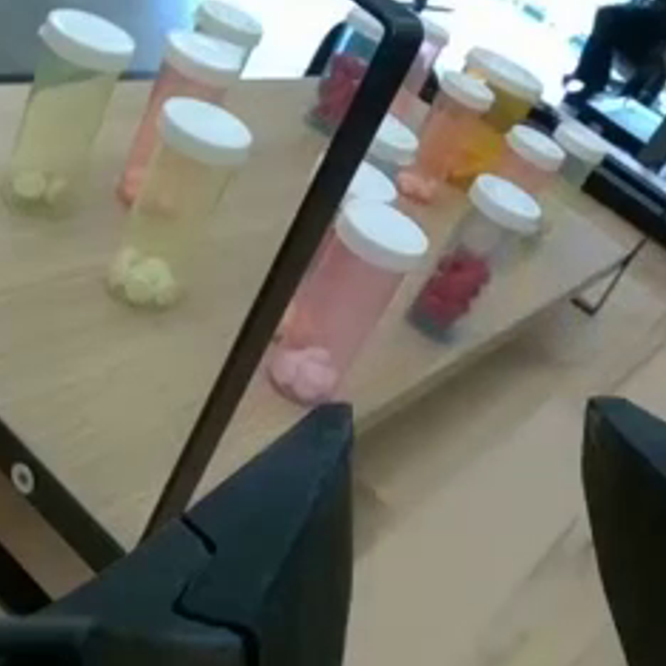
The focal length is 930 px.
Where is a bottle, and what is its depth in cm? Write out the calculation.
Pixel: (86, 55)
Endpoints: (44, 215), (92, 16)
Size in pixels = √((92 − 44)² + (215 − 16)²) = 205 px
Real size ≈ 6.8 cm
Depth = focal length × real size / size in pixels = 930 × 6.8 / 205 = 30.8 cm
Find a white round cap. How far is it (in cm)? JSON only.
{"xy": [505, 203], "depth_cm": 34.3}
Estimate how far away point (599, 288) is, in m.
0.59
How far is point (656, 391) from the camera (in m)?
0.51
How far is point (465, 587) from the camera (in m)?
0.32
